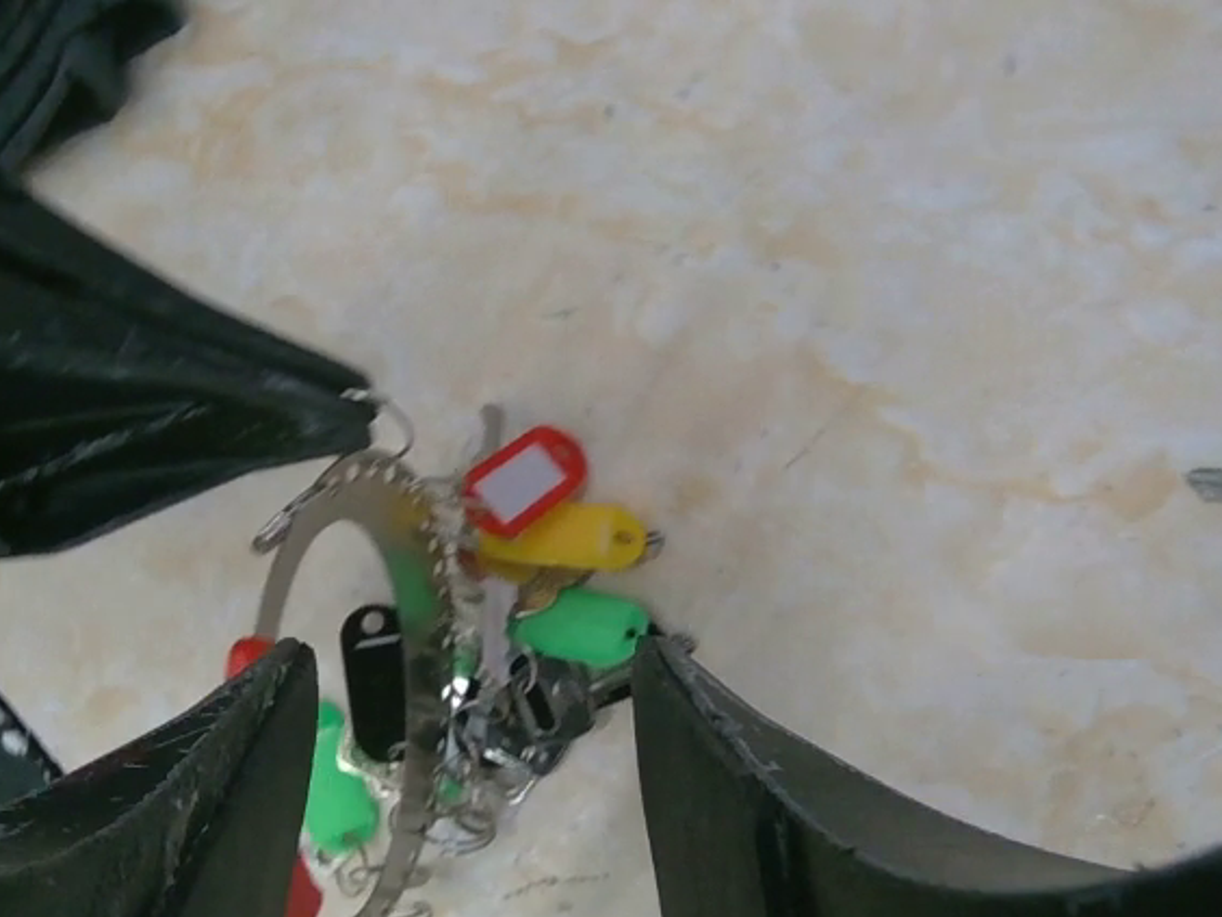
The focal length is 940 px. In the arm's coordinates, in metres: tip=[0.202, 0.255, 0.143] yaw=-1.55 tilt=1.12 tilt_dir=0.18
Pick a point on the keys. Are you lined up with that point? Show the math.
Keys: pixel (581, 625)
Where the gripper would land if it went straight down: (627, 694)
Error right in the picture ≈ -0.010 m
Error up in the picture ≈ 0.019 m
Picture right, in the arm's axes = (cos(yaw), sin(yaw)) = (cos(-1.55), sin(-1.55)) = (0.021, -1.000)
Picture up, in the arm's axes = (-sin(yaw), cos(yaw)) = (1.000, 0.021)
Move = error right × picture right + error up × picture up = -0.010 × (0.021, -1.000) + 0.019 × (1.000, 0.021) = (0.019, 0.010) m
Goal = tip + move = (0.202, 0.255) + (0.019, 0.010) = (0.221, 0.265) m
Length of the move = √(0.019² + 0.010²) = 0.021 m
Lined up (within 0.02 m)? 0.021 ≥ 0.02, so no
